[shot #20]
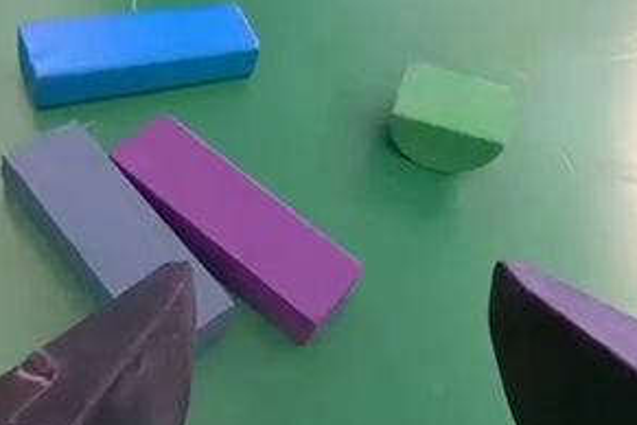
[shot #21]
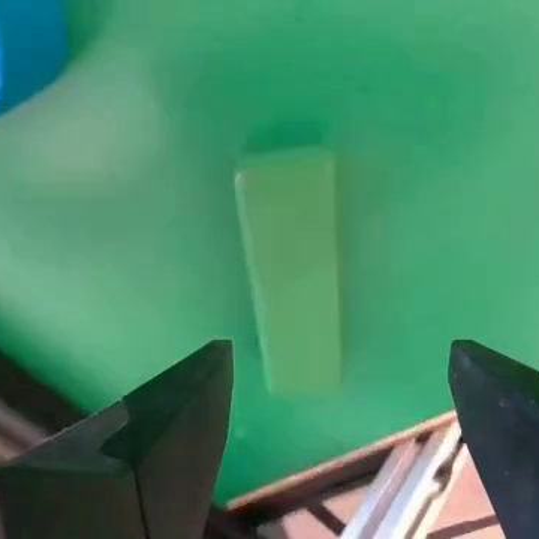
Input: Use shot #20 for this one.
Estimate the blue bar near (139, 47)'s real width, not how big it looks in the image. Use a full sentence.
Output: The physical width of the blue bar near (139, 47) comes out to 28 millimetres.
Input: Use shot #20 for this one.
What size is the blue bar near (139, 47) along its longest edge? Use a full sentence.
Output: From one end to the other, the blue bar near (139, 47) is roughly 77 millimetres.
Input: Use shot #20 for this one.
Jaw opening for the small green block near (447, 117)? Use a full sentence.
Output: The estimated width of the small green block near (447, 117) is 39 millimetres.
